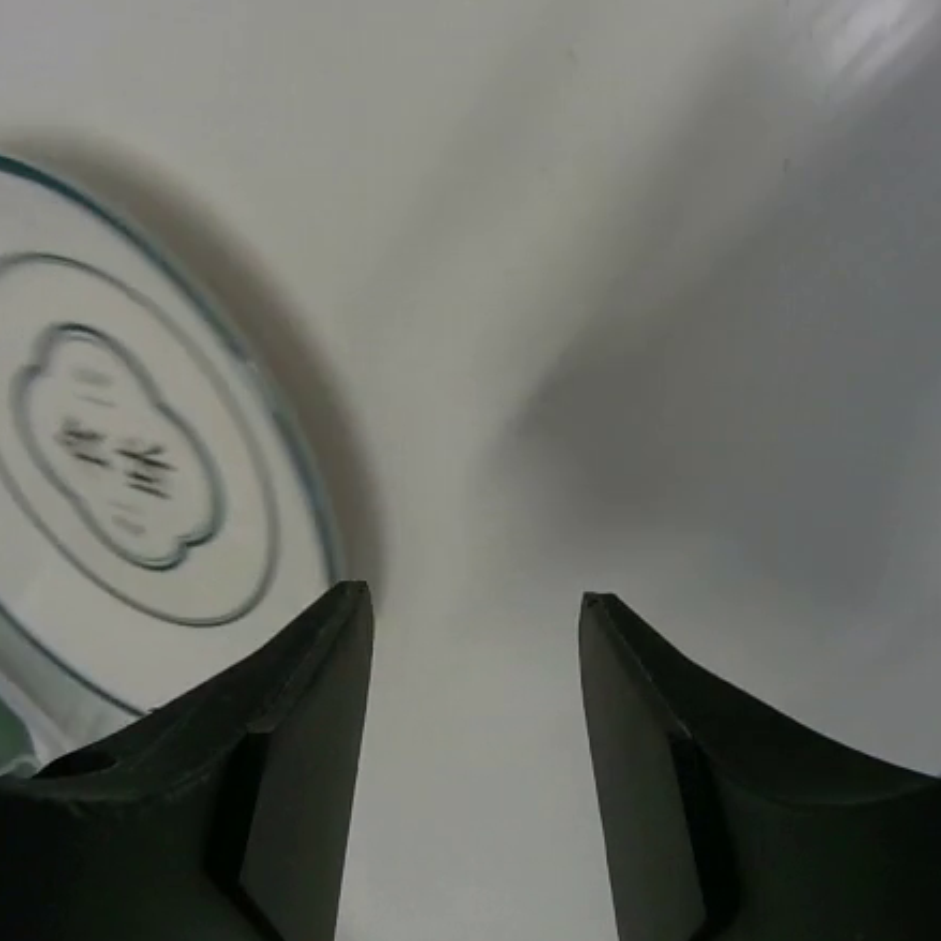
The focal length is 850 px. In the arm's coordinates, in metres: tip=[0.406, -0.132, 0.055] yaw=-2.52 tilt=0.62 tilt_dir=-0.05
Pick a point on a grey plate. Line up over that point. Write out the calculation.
Grey plate: pixel (84, 434)
Going straight down, the gripper lands at: (610, 459)
Error right in the image ~ -0.193 m
Error up in the image ~ -0.032 m, ignoring height (the point only appears above the landing spot because of the viewpoint)
Image right, in the arm's axes = (cos(yaw), sin(yaw)) = (cos(-2.52), sin(-2.52)) = (-0.813, -0.582)
Image up, in the arm's axes = (-sin(yaw), cos(yaw)) = (0.582, -0.813)
Move = error right * image right + error up * image up = -0.193 * (-0.813, -0.582) + (-0.032) * (0.582, -0.813) = (0.138, 0.138) m
New position = tip + move = (0.406, -0.132) + (0.138, 0.138) = (0.544, 0.006) m
Distance to move = sqrt(0.138**2 + 0.138**2) = 0.195 m
Lined up already (within 0.02 m)? 0.195 >= 0.02, so no
